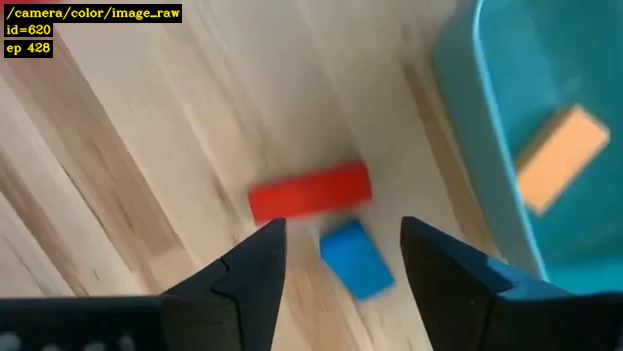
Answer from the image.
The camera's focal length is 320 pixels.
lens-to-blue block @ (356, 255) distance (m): 0.201
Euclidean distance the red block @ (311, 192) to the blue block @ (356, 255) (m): 0.049
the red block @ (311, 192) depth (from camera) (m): 0.196
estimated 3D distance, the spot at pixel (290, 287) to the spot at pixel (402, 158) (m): 0.120
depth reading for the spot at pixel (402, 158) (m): 0.209
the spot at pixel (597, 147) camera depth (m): 0.189
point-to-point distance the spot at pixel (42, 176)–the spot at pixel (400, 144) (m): 0.232
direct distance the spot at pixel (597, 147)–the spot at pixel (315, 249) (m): 0.188
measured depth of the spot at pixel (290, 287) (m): 0.228
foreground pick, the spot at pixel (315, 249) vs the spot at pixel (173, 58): spot at pixel (173, 58)
